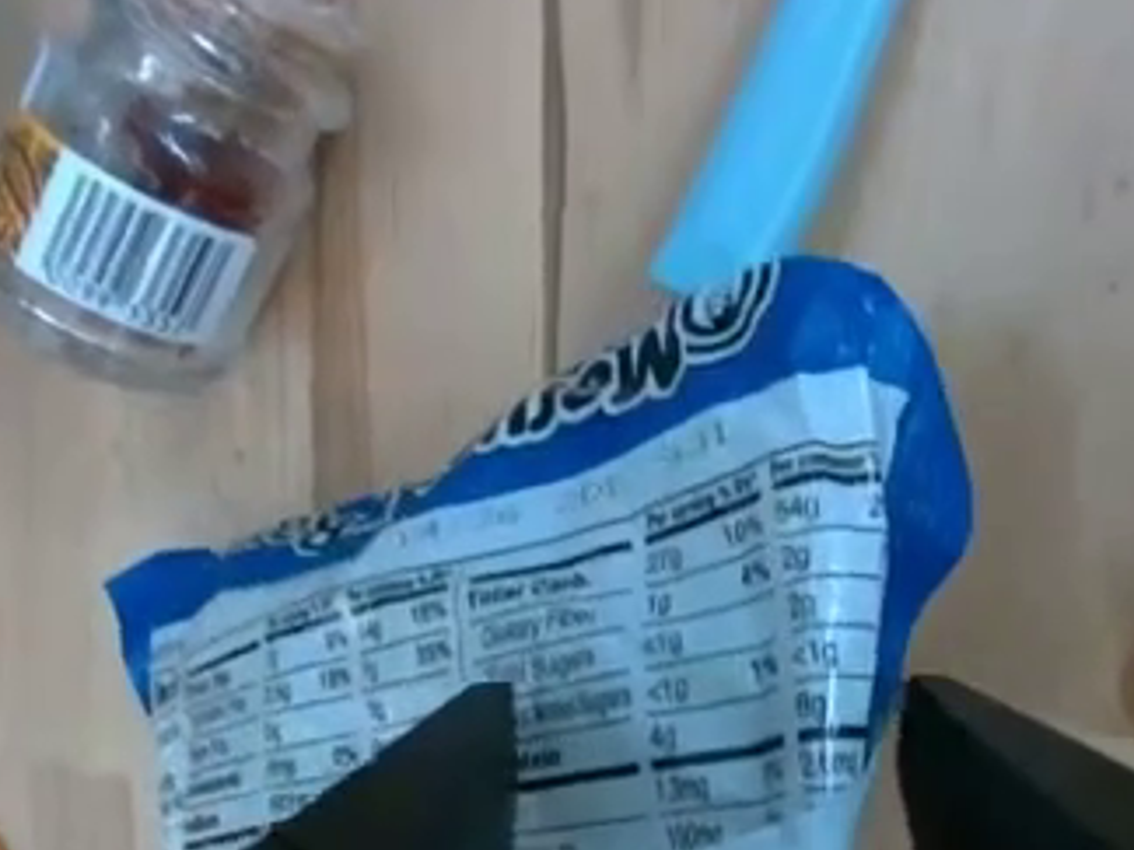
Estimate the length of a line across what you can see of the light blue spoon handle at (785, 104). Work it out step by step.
True span ≈ 1.5 cm
Opposite edges: (741, 84), (855, 137)
Span in the image = sqrt((855 - 741)^2 + (137 - 84)^2) = 126 px
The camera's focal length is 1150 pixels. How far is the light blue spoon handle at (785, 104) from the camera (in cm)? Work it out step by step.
Depth = focal length * true span / span in the image = 1150 * 1.5 / 126 = 13.7 cm
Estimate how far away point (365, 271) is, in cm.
18.0
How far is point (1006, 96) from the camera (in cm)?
13.9
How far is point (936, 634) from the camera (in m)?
0.146
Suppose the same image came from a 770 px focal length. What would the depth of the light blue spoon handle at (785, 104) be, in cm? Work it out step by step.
Depth = focal length * true span / span in the image = 770 * 1.5 / 126 = 9.2 cm
